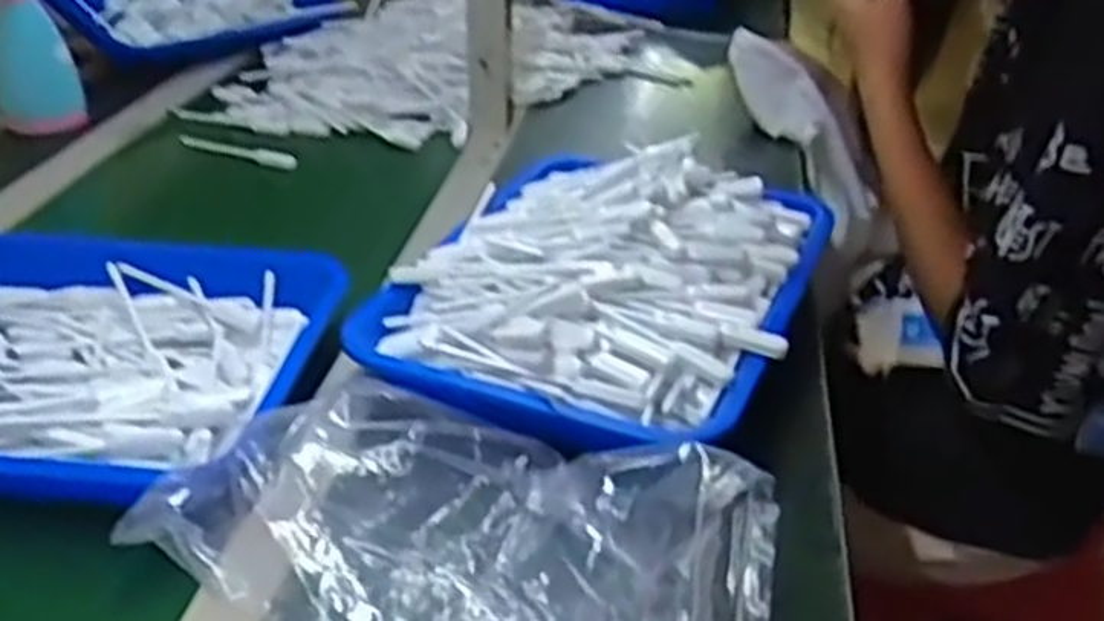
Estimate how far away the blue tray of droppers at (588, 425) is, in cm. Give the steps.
Endpoints: (347, 318), (760, 383)
Physical size ≈ 30.6 cm
Size in pixels = sqrt((760 - 347)^2 + (383 - 318)^2) = 418 px
Focal length ≈ 1050 px
Depth = focal length * physical size / size in pixels = 1050 * 30.6 / 418 = 76.9 cm
